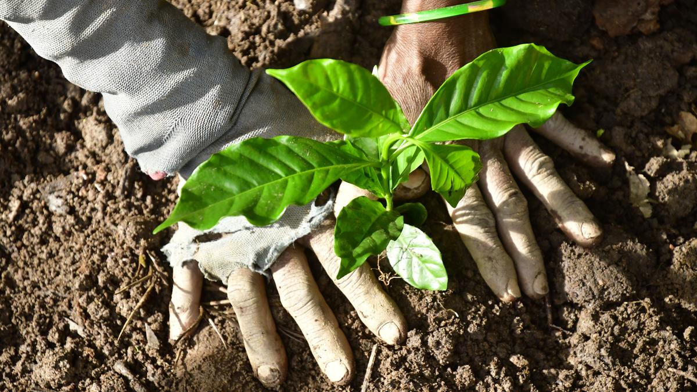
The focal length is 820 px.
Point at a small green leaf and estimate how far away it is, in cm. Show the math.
Location: (261, 180)
Endpoints: (156, 228), (373, 163)
Size in the image = √((373 - 156)² + (228 - 163)²) = 227 px
True size ≈ 12.3 cm
Distance = focal length × true size / size in the image = 820 × 12.3 / 227 = 44.4 cm
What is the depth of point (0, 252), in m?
0.637
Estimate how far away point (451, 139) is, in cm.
45.5
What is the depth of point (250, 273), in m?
0.597
